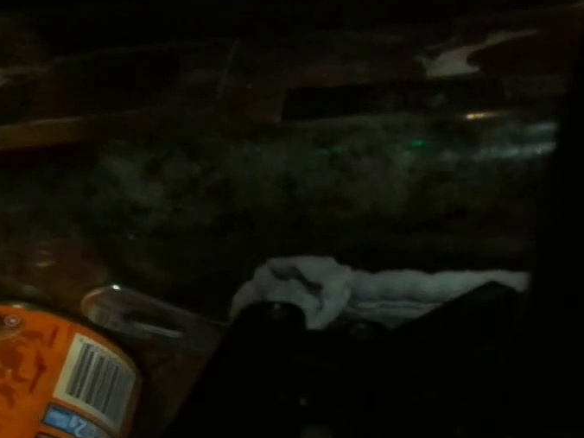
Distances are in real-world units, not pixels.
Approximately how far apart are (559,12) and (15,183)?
250mm

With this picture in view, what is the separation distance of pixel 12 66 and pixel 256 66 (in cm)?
14.0

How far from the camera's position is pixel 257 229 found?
0.18 meters

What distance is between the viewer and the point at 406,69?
29.4 cm

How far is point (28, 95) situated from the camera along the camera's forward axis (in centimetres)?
34.6

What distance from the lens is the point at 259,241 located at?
186mm

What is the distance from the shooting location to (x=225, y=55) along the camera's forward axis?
32.9cm

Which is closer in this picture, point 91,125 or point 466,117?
point 466,117

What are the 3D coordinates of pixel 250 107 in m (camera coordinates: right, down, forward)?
(-0.018, -0.051, 0.298)

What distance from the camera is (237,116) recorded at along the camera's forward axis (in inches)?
11.64

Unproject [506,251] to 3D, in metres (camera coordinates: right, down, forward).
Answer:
(0.063, 0.010, 0.179)

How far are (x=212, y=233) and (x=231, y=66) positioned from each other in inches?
6.18

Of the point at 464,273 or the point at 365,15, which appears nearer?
the point at 464,273

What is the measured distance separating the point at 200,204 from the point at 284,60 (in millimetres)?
156

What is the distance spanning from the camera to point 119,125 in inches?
12.33

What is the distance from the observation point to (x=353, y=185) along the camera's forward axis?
0.563 feet

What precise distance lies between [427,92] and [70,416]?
0.19m

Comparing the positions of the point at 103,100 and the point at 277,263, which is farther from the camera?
the point at 103,100

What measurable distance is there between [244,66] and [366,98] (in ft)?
0.23

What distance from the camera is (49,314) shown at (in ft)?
0.71

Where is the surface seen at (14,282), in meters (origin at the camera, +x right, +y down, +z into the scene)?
(-0.086, 0.020, 0.211)
